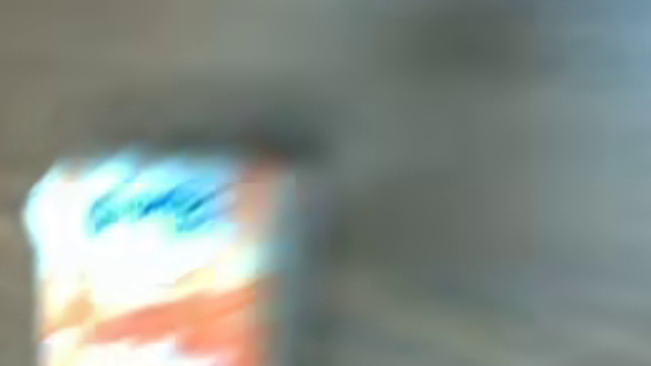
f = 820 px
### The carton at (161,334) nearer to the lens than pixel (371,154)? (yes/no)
yes

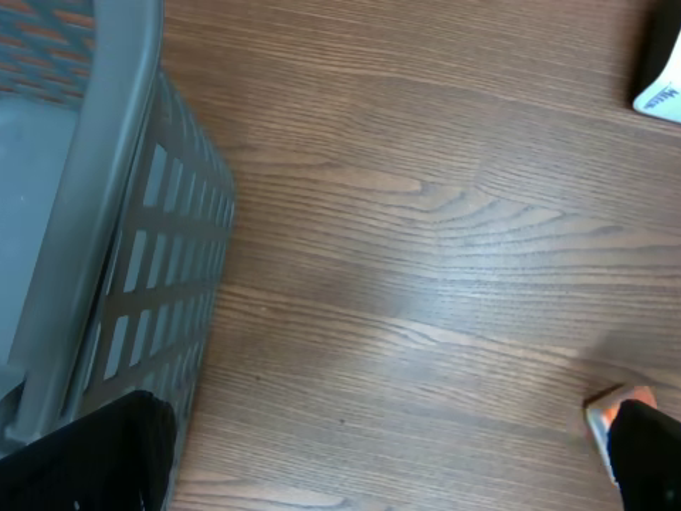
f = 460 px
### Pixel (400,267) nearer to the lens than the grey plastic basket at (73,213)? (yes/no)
no

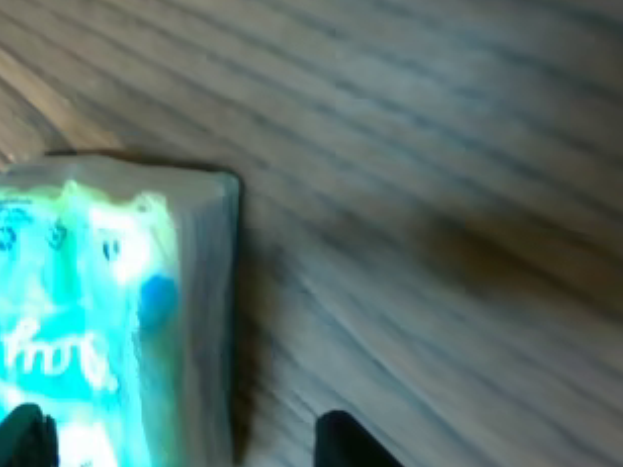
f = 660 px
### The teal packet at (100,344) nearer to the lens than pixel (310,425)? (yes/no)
yes

